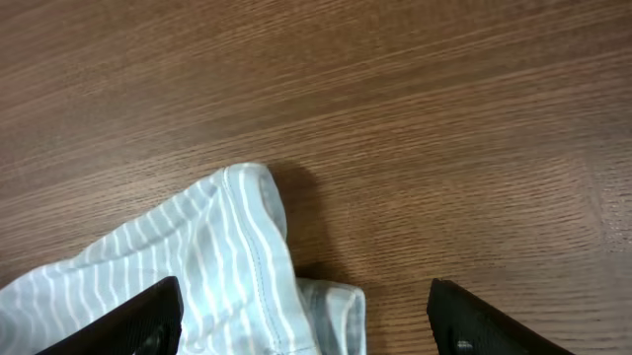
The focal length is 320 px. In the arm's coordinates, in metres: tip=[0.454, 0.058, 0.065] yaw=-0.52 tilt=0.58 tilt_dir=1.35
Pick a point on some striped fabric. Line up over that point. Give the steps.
Striped fabric: pixel (207, 240)
Spot straight below the gripper: (340, 260)
Offset right in the picture ≈ -0.071 m
Offset up in the picture ≈ 0.010 m
Picture right, in the arm's axes = (cos(yaw), sin(yaw)) = (cos(-0.52), sin(-0.52)) = (0.868, -0.497)
Picture up, in the arm's axes = (-sin(yaw), cos(yaw)) = (0.497, 0.868)
Move = offset right × picture right + offset up × picture up = -0.071 × (0.868, -0.497) + 0.010 × (0.497, 0.868) = (-0.057, 0.044) m
New position = tip + move = (0.454, 0.058) + (-0.057, 0.044) = (0.397, 0.102) m
Distance to move = √((-0.057)² + 0.044²) = 0.072 m
Lined up before the move (within 0.02 m)? 0.072 ≥ 0.02, so no
